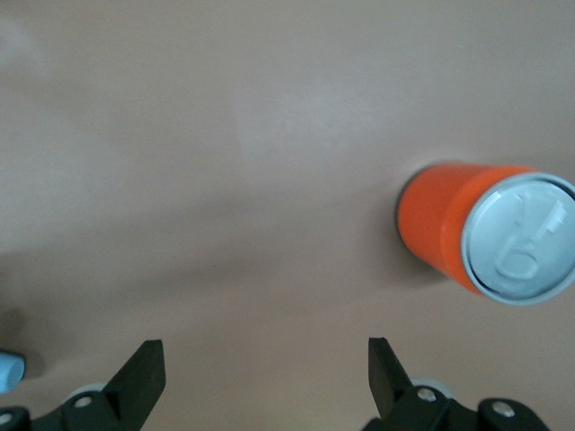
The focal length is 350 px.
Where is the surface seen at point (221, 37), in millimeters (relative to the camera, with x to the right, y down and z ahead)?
(-109, -288, 554)

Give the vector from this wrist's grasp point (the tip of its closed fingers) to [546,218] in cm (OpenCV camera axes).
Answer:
(32.4, -5.8, 25.6)

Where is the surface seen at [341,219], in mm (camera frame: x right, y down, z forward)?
(93, 5, 620)

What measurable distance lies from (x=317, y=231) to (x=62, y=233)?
44.5 centimetres

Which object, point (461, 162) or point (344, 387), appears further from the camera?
point (344, 387)

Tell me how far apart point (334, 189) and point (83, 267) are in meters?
0.466

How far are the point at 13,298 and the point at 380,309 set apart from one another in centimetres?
66.8

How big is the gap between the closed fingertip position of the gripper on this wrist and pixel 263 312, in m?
0.498

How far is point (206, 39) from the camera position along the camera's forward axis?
1.816 ft

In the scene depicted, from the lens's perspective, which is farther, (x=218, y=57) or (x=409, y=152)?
(x=409, y=152)

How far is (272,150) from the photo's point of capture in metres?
0.591

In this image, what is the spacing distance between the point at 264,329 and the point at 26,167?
0.497 metres

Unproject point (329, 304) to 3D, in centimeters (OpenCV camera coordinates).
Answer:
(7.4, 16.4, 65.0)

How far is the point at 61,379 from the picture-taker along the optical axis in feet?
2.131

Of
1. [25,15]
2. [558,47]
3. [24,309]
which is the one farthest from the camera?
[24,309]

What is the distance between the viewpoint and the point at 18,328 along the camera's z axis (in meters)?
0.626

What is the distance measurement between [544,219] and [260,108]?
0.433 m

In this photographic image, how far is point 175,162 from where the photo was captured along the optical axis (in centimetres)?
58.7

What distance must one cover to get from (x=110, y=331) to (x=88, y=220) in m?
0.211

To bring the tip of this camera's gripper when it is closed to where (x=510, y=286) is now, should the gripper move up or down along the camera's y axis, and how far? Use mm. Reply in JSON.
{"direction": "down", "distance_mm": 29}

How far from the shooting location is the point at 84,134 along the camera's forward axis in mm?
570

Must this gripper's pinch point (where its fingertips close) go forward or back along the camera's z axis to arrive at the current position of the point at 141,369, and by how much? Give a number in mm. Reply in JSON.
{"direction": "back", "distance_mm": 37}

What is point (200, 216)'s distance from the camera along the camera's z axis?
606mm

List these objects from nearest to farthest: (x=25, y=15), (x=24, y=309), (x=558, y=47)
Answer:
(x=25, y=15)
(x=558, y=47)
(x=24, y=309)

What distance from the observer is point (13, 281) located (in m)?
0.610

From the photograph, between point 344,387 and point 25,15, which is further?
point 344,387

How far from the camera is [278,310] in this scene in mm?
646
